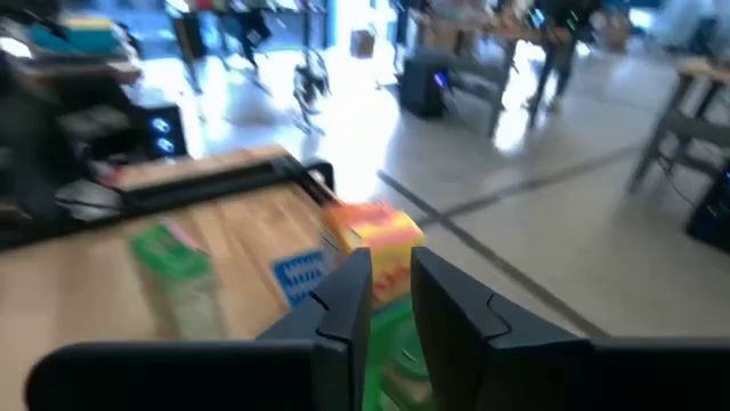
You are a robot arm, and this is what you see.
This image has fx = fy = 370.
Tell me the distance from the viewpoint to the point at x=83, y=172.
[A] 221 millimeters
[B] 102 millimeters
[A] 221 millimeters
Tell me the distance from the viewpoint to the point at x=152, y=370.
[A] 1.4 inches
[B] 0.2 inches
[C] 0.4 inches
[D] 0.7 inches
[A] 1.4 inches
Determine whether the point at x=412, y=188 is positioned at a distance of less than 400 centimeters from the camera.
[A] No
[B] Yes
[B] Yes
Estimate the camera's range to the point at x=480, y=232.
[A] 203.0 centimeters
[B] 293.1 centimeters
[A] 203.0 centimeters
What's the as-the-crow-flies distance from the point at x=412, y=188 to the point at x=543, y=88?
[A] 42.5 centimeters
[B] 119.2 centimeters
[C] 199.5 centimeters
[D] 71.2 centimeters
[C] 199.5 centimeters
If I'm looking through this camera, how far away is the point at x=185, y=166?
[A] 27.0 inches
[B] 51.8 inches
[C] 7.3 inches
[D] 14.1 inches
[A] 27.0 inches
